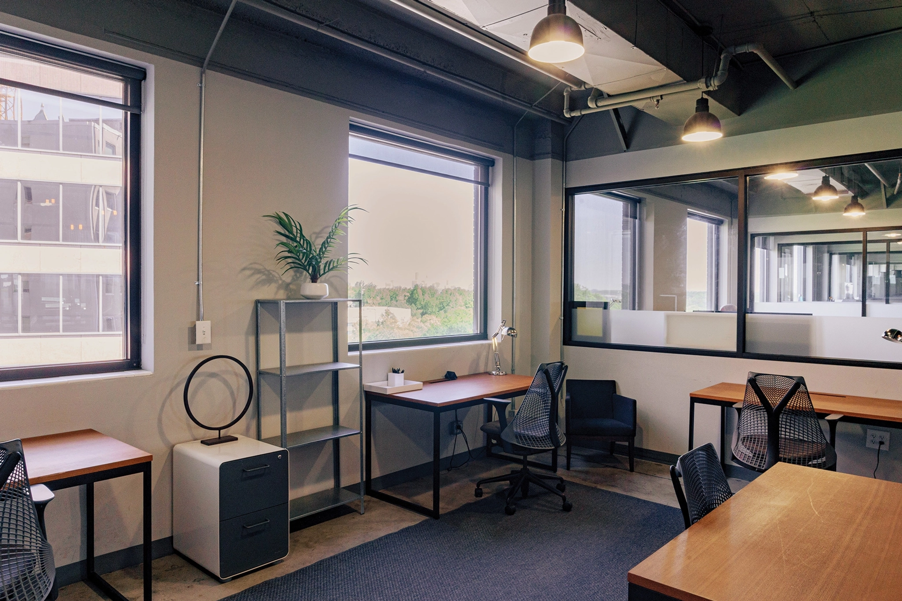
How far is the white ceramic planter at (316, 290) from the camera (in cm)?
354.1
